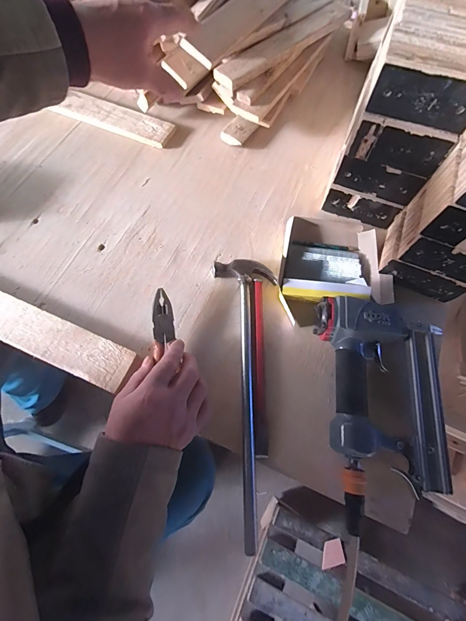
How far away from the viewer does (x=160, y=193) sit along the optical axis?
1.796 ft

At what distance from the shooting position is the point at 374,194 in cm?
47.5

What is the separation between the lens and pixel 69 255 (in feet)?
1.645

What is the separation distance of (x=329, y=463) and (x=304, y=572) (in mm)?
579

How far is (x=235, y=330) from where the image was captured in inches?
18.29

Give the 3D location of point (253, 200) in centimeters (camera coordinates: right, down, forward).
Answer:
(3.7, -19.8, 54.6)

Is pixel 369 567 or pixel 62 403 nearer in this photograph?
pixel 369 567

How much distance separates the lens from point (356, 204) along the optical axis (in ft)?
1.644

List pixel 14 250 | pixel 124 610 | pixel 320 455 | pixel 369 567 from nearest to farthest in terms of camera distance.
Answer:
pixel 124 610
pixel 320 455
pixel 14 250
pixel 369 567

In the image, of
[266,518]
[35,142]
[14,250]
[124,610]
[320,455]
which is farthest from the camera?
[266,518]

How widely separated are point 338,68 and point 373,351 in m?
0.683

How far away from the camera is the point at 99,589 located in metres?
0.305

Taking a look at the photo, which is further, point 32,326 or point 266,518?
point 266,518

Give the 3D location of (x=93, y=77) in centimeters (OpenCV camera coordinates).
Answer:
(-14.6, -24.4, 31.3)

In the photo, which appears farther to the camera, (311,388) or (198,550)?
(198,550)

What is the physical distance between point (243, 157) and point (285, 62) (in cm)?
20.5

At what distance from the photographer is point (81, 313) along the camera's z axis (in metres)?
0.469

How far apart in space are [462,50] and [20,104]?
47.8 cm

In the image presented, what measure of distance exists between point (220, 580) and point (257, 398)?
29.06 inches

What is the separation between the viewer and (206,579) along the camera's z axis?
0.881m

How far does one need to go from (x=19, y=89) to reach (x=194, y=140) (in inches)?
14.59

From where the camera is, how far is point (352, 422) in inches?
14.92

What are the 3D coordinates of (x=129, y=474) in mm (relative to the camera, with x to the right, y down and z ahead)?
(-109, 172, 346)
